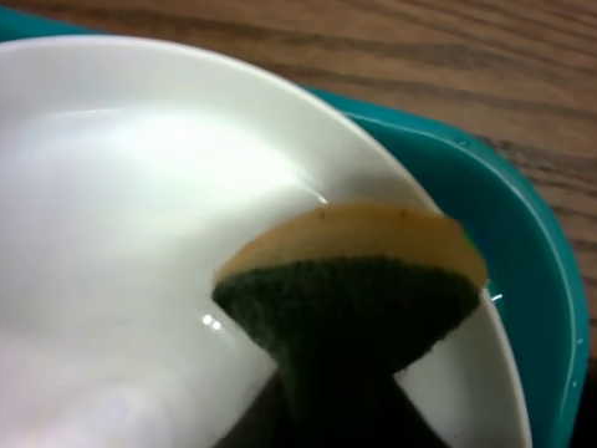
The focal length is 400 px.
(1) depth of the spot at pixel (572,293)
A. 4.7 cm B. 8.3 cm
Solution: B
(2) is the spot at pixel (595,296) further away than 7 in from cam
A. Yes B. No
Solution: B
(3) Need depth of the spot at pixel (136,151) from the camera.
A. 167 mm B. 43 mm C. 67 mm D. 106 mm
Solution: D
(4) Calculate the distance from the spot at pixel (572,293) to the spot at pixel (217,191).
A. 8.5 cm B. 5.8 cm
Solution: A
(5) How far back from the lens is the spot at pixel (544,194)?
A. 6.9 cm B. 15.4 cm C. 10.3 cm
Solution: C
